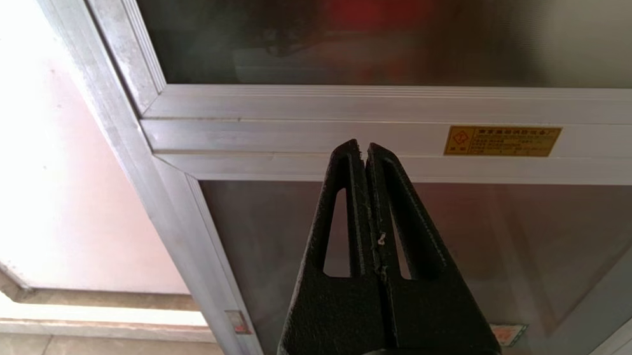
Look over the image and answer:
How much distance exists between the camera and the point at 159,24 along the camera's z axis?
291mm

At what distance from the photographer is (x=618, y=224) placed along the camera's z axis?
0.413 meters

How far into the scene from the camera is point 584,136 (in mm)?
335

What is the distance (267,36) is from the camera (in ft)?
0.968

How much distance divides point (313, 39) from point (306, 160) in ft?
0.391

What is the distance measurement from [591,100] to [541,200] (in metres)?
0.116

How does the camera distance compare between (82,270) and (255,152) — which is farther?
(82,270)

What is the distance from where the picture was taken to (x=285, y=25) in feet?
0.945

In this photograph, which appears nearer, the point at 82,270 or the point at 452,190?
the point at 452,190

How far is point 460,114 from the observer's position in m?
0.332

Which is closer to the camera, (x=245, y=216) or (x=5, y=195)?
(x=245, y=216)

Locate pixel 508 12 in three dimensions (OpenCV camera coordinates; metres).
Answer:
(0.130, -0.112, 0.272)

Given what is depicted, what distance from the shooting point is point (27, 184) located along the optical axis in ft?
2.589

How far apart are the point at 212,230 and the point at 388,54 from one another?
279 millimetres

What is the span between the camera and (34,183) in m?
0.784

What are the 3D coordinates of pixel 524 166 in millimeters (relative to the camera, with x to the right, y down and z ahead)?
(187, -10, 365)

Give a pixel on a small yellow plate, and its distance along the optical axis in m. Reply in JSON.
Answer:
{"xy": [502, 141], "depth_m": 0.345}

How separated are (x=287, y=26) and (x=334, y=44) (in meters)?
0.037
